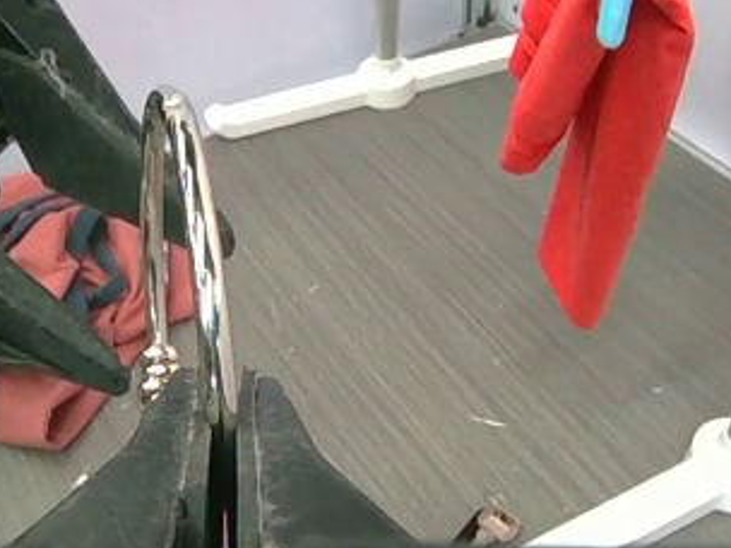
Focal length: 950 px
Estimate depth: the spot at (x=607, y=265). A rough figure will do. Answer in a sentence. By my estimate, the spot at (x=607, y=265) is 545 mm from the camera.
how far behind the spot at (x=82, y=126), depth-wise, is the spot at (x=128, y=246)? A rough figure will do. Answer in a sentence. The difference in camera distance, the spot at (x=128, y=246) minus the spot at (x=82, y=126), is 524 mm.
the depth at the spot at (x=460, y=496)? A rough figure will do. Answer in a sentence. The spot at (x=460, y=496) lies at roughly 641 mm from the camera.
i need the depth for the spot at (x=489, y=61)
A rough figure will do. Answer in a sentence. Relative to the camera, the spot at (x=489, y=61) sits at a depth of 977 mm.
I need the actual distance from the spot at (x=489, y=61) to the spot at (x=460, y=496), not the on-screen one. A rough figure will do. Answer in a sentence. Taking depth into account, the spot at (x=489, y=61) and the spot at (x=460, y=496) are 497 mm apart.
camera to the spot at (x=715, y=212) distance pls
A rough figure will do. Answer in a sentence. From the lens, the spot at (x=715, y=212) is about 829 mm away.
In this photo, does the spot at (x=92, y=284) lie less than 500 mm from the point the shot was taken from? No.
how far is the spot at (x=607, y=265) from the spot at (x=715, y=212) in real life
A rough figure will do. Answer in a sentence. As the crow flies, the spot at (x=715, y=212) to the spot at (x=607, y=265) is 327 mm.
